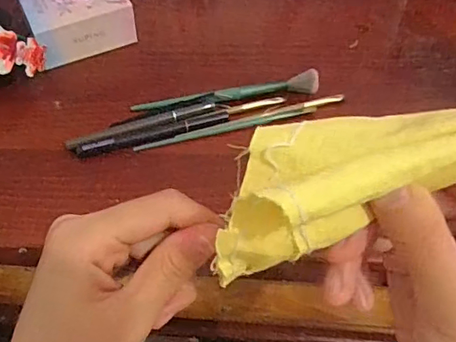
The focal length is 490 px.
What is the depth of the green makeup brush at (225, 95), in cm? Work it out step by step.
Opposite edges: (133, 112), (318, 74)
Actual span across the view ≈ 15.8 cm
Span in the image = √((318 − 133)² + (112 − 74)²) = 189 px
Distance = focal length × actual span / span in the image = 490 × 15.8 / 189 = 41.0 cm
